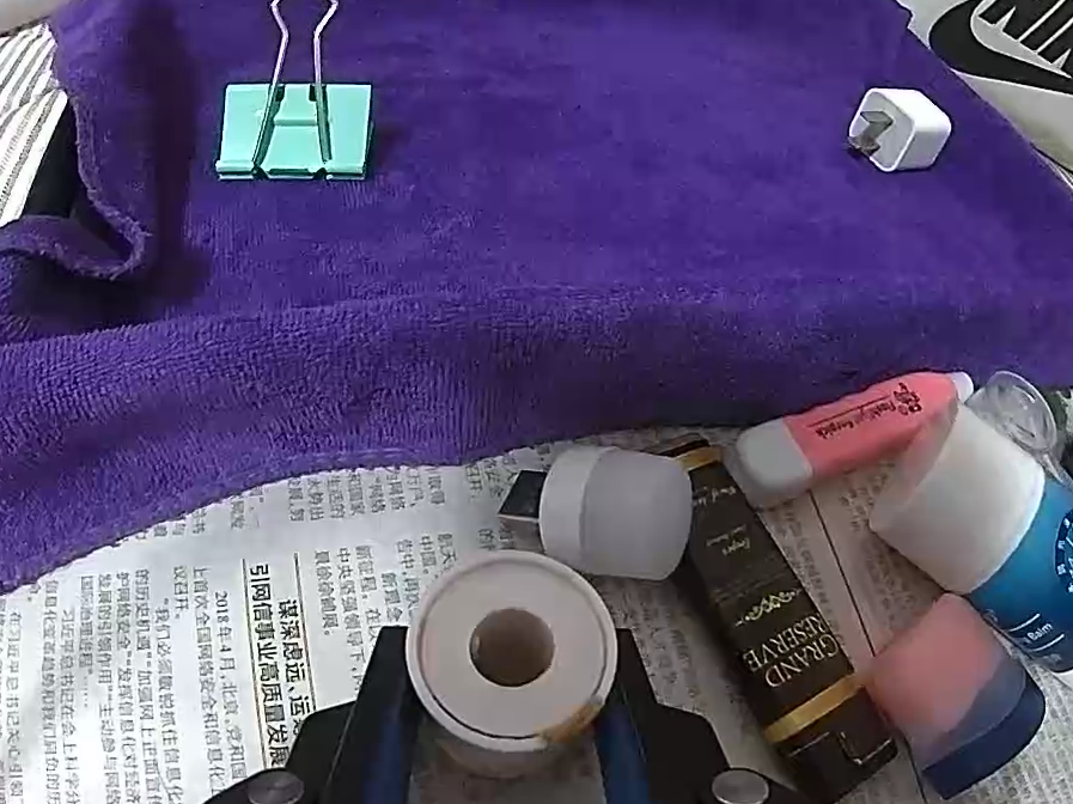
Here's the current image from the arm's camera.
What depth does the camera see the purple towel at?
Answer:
Somewhere near 7.0 inches.
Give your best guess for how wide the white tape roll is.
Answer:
1.2 inches or so.
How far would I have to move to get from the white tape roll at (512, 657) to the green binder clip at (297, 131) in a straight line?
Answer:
5.9 inches
